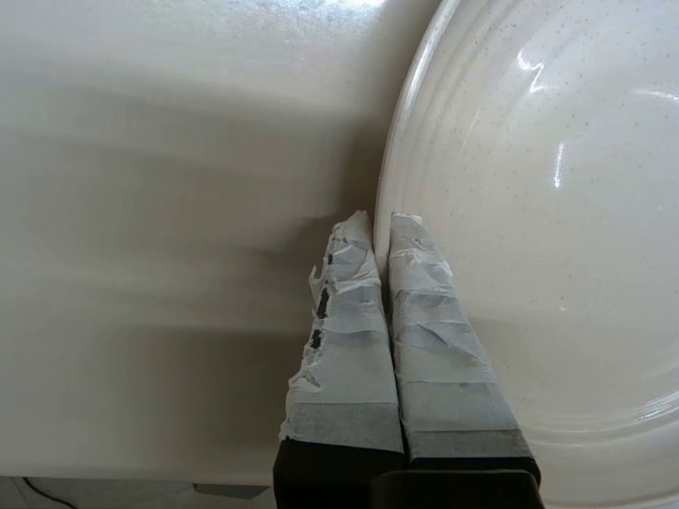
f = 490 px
Find the distance between the point at column 656, row 20 and the camera.
[A] 21.1 centimeters [B] 5.2 centimeters [C] 13.2 centimeters [D] 8.3 centimeters
Answer:
[C]
the depth at the point at column 250, row 362?
[A] 15.4 centimeters [B] 31.0 centimeters
Answer:
[A]
From the camera, how far is the point at column 208, row 398?
[A] 125.8 centimeters [B] 31.4 centimeters [C] 15.7 centimeters [D] 62.8 centimeters
Answer:
[C]
I need to know if the point at column 620, row 95 is closer than 9 centimeters to the camera.
[A] Yes [B] No
Answer:
[B]
does the camera sit more than 8.2 centimeters from the point at column 180, row 387
[A] No [B] Yes
Answer:
[B]
Measure the straight-line distance from the point at column 656, row 20 to the point at column 180, row 387.
[A] 25.5 centimeters [B] 37.0 centimeters [C] 17.5 centimeters
Answer:
[C]
The point at column 250, row 362 is how far from the point at column 544, row 97?
[A] 22.2 centimeters [B] 11.8 centimeters
Answer:
[B]
